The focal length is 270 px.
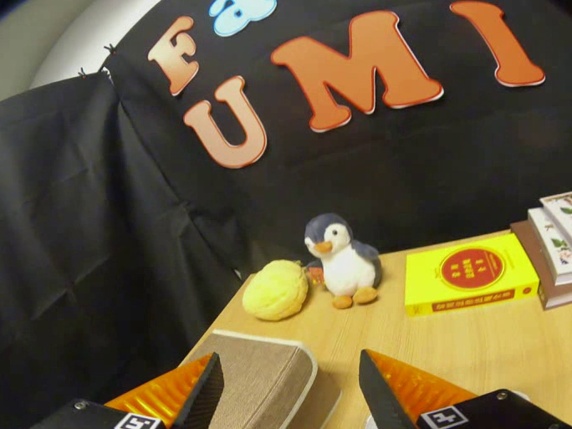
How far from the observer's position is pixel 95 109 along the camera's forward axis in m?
0.91

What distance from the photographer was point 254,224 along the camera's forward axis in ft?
3.28

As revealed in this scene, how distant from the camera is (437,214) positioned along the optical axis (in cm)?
65.1

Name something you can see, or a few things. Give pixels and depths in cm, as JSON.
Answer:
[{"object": "yellow book", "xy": [468, 273], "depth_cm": 42.4}, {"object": "yellow plush ball", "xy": [275, 290], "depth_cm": 58.5}, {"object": "toy penguin", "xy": [346, 263], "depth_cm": 54.6}, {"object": "table", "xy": [495, 350], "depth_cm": 27.3}, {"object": "storage box", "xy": [252, 400], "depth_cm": 23.2}]

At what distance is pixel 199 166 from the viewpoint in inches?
38.18

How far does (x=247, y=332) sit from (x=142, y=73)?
1131mm

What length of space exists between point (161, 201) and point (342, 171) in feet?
2.37

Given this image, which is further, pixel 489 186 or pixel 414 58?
pixel 489 186

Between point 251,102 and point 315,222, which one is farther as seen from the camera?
point 251,102

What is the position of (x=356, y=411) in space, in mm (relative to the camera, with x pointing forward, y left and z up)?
(294, -107, -330)

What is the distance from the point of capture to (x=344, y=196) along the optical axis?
0.77 meters

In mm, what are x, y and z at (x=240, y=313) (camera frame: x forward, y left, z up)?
(726, 131, -320)

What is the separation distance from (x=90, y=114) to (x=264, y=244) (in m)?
1.01

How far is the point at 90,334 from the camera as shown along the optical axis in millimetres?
706

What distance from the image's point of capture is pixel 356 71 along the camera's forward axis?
56.7cm

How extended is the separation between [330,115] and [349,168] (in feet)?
0.56

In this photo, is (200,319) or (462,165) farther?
(200,319)

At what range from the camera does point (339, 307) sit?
0.55 meters
